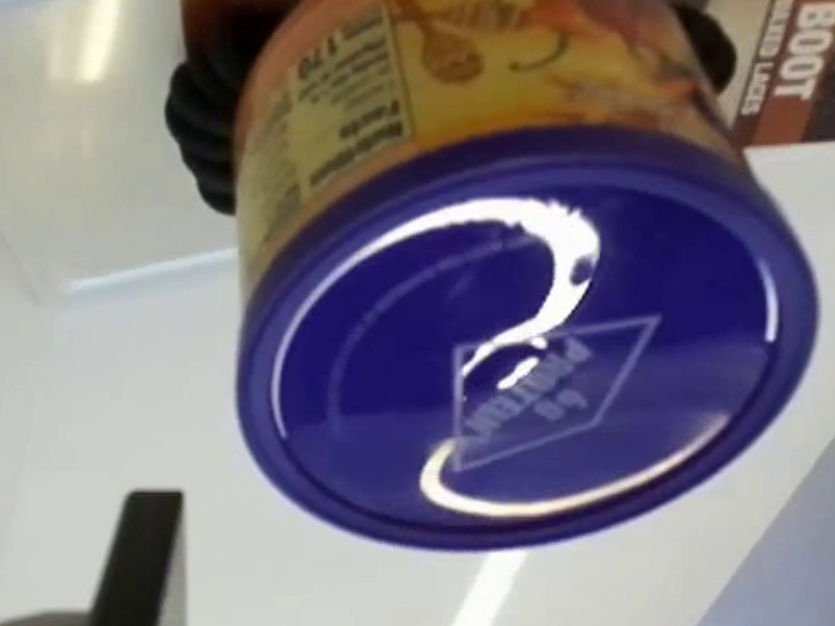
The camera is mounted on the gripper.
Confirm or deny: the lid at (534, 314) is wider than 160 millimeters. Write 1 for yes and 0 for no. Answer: 0
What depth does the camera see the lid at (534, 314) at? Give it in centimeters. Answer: 17 centimeters
